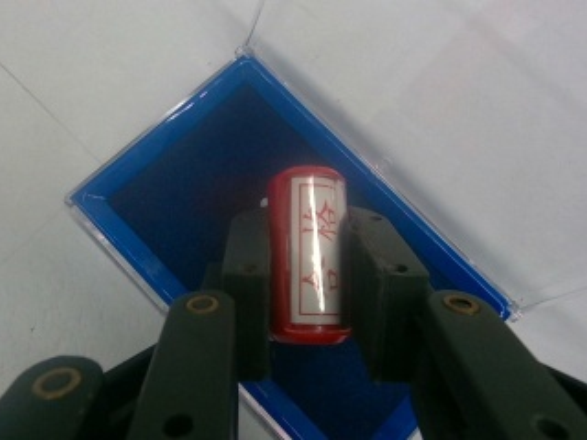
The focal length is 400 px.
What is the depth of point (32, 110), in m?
0.155
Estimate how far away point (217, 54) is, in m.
0.166
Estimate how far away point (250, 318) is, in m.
0.078
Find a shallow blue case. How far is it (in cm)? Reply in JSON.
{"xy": [156, 204], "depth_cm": 13.6}
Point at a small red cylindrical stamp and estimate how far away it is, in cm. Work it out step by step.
Position in the image: (307, 197)
Edge pixels: (306, 167), (310, 343)
Size in the image = √((310 − 306)² + (343 − 167)²) = 176 px
Real size ≈ 4.3 cm
Depth = focal length × real size / size in the image = 400 × 4.3 / 176 = 9.8 cm
